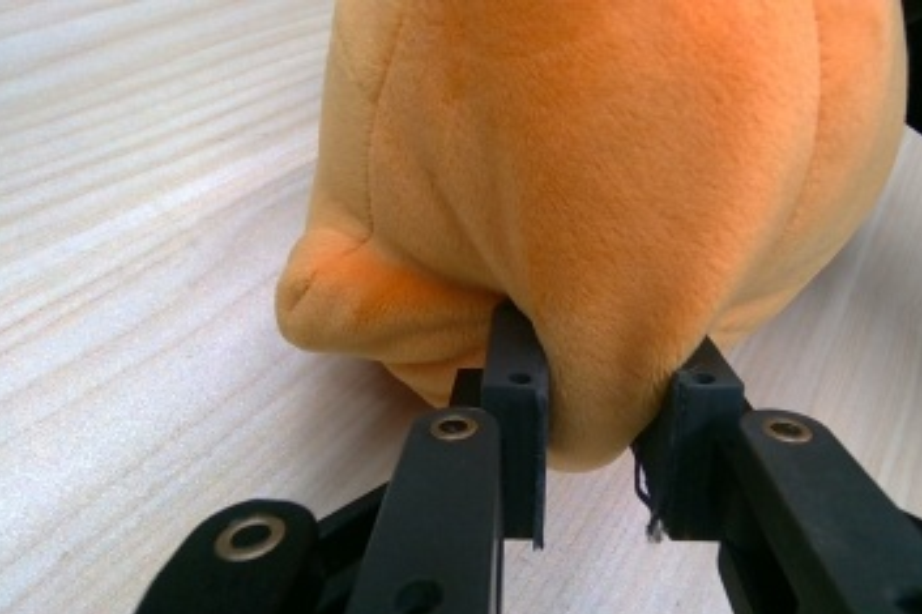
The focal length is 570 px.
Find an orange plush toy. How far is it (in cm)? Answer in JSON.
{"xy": [604, 160], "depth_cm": 7.9}
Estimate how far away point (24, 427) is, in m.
0.112
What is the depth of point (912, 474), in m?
0.189
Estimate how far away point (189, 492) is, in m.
0.115
